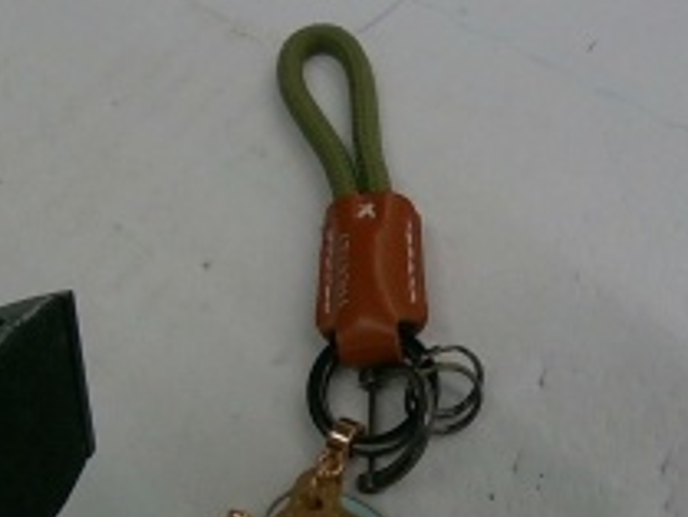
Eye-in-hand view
Operator: Taking the spot at (x=525, y=304) as the closer one, how much farther is the spot at (x=590, y=14) (centimeters)?
Robot: 4.4 centimetres
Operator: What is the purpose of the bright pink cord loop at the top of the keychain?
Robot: The cord loop is green rather than pink, and it appears to serve as a strap for holding the keychain.
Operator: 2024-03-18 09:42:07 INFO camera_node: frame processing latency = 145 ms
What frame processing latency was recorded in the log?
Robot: 145 ms
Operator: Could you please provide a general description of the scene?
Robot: A keychain with a cord loop, a stitched leather sleeve and dark metal rings lies on a pale, slightly marked surface. A gold-coloured clasp attached to the rings leads to another item that is partly cut off at the bottom of the photo. A dark, angular object is visible at the left edge.
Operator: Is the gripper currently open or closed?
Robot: It cannot be determined with certainty, as only a dark, angular shape at the left edge might be part of the gripper.
Operator: Please report the distance between the lens and the spot at (x=232, y=255). [centimeters]
Robot: 17.4 centimetres
Operator: Does the spot at (x=353, y=18) lie farther from the camera than the orange leather sleeve located at (x=370, y=274)?
Robot: yes
Operator: I'm trying to tell which is farther from the camera, the spot at (x=627, y=176) or the spot at (x=324, y=502).
Robot: the spot at (x=627, y=176)
